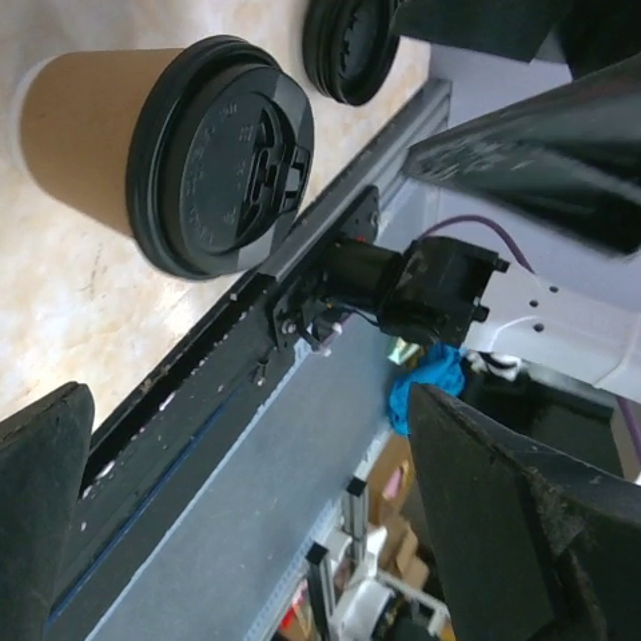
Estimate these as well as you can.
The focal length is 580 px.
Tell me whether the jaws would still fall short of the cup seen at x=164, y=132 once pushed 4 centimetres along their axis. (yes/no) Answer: yes
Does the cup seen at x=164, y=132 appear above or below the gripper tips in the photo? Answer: above
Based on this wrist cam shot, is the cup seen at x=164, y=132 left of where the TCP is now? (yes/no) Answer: yes
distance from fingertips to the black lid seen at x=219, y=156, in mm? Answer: 91 millimetres
